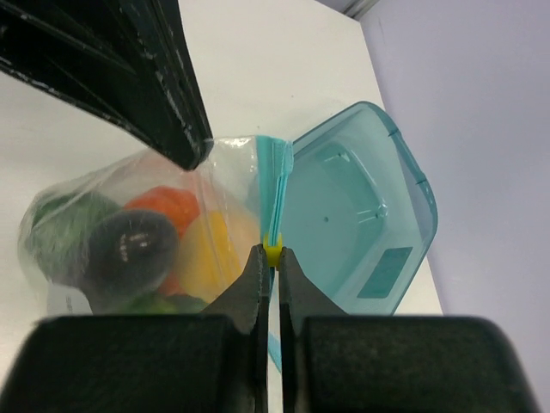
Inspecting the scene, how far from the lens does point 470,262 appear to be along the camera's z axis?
62.3cm

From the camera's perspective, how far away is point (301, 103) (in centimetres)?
56.9

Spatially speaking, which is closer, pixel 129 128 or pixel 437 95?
pixel 129 128

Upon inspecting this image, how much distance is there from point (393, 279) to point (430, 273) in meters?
0.237

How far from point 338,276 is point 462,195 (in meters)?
0.310

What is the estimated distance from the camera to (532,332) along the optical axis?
0.550 m

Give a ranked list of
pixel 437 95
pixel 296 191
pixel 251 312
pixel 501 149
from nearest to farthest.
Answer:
pixel 251 312, pixel 296 191, pixel 501 149, pixel 437 95

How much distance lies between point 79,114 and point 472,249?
25.60 inches

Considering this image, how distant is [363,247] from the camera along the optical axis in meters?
0.563

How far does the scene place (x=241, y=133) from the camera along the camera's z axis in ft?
1.542

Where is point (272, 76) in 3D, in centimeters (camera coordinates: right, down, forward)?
(-0.9, -21.7, 54.5)

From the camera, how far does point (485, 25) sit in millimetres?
584

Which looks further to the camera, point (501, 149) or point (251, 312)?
point (501, 149)

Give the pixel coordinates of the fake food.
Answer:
(164, 233)

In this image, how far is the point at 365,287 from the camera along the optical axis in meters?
0.492

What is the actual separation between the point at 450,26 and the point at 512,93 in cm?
18.1

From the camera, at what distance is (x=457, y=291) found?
0.644m

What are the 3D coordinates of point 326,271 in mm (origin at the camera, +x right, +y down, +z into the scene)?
(72, 90, 498)
